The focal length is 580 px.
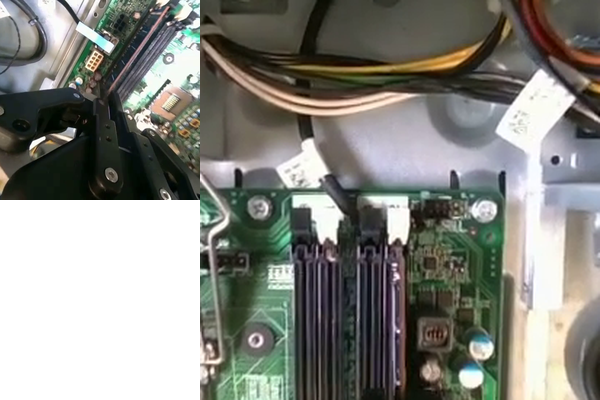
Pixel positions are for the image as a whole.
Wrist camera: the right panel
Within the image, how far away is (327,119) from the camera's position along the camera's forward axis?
0.629 feet

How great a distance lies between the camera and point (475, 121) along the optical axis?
0.20m

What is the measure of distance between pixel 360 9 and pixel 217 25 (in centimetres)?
4.6

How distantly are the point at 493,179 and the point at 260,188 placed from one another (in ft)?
0.25

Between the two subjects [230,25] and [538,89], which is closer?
[538,89]

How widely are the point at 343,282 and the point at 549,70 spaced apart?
83 millimetres

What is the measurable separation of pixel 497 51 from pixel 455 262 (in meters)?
0.07

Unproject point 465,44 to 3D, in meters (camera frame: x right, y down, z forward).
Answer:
(0.021, -0.051, 0.195)

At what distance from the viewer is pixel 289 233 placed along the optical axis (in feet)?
0.60

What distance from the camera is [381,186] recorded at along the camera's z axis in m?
0.19

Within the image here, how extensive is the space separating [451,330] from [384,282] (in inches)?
1.13

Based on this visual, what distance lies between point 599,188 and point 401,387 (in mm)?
78

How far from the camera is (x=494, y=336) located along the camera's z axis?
0.19 meters

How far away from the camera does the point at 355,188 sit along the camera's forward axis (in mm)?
194

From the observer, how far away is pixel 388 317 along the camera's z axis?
0.17 metres

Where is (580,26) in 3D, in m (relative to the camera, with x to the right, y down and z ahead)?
(0.050, -0.048, 0.168)

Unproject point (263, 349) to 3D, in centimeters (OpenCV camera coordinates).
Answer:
(-4.5, 4.9, 18.3)

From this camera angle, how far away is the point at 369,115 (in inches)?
7.61

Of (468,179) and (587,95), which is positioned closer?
(587,95)

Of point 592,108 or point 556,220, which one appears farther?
point 556,220

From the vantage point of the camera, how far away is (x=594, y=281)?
0.673 ft
